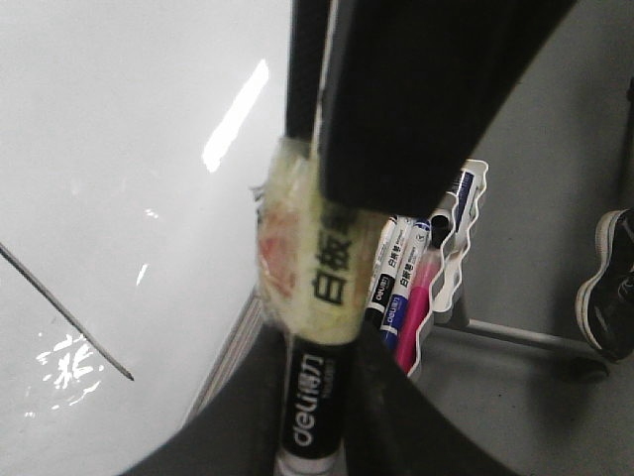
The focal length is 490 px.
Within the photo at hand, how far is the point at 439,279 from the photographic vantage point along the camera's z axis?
40.9cm

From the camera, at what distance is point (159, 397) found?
0.692 feet

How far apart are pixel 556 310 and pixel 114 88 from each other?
112.1 cm

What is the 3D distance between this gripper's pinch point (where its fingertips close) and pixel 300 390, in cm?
2.4

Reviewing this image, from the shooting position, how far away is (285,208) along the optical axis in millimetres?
89

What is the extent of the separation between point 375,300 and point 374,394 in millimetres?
330

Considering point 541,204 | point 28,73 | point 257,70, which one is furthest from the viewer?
point 541,204

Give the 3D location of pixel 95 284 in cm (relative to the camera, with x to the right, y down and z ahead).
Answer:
(-9.4, 2.8, 20.9)

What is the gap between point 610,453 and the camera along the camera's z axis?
0.903 metres

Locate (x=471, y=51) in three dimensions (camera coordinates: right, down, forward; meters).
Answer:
(0.023, -0.025, 0.074)

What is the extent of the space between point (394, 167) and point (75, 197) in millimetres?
177

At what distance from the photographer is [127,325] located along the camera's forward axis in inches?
8.31

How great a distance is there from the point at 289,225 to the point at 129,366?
15.3 cm

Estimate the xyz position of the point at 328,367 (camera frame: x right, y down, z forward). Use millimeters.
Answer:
(2, 28, 91)

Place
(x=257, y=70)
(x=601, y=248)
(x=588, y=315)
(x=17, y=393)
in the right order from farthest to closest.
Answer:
(x=601, y=248) → (x=588, y=315) → (x=257, y=70) → (x=17, y=393)

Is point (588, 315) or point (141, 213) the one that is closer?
point (141, 213)

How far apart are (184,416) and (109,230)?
0.088 meters

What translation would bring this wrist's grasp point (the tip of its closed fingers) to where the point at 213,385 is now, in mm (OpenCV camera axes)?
(-47, 43, 107)

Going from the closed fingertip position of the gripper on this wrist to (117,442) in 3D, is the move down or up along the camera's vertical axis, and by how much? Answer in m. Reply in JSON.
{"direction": "down", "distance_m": 0.057}

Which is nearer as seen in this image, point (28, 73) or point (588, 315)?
point (28, 73)

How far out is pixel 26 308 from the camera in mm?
193

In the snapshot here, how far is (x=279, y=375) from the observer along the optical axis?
8.8 cm

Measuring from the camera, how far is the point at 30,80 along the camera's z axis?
21.6 cm

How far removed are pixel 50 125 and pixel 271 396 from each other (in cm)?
18.7

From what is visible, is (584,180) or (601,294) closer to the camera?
(601,294)

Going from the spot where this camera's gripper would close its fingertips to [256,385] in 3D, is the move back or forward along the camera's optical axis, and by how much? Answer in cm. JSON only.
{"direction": "back", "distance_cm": 3.3}

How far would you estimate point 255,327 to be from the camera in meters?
0.237
